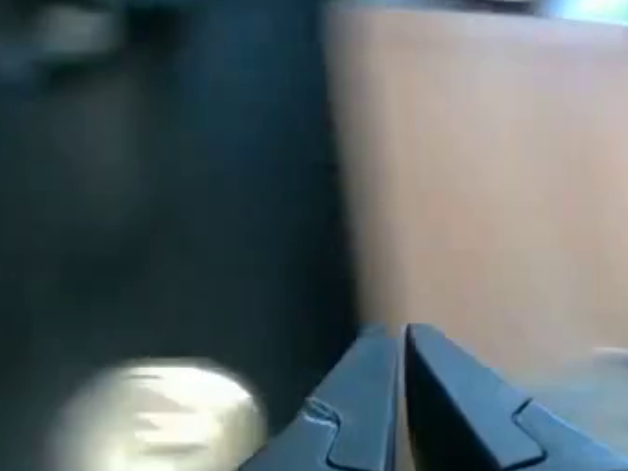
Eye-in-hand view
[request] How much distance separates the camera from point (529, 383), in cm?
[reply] Point (529, 383) appears at a camera distance of 24.5 cm.
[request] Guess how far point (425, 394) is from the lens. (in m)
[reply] Along the camera's viewing axis, point (425, 394) is 0.086 m out.
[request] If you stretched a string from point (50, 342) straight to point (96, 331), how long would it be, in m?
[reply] The distance of point (50, 342) from point (96, 331) is about 0.026 m.
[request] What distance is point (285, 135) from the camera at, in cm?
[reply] From the lens, point (285, 135) is about 45.5 cm away.
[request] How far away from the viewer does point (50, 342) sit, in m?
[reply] Along the camera's viewing axis, point (50, 342) is 0.365 m out.
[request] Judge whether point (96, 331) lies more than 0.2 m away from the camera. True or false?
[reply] true
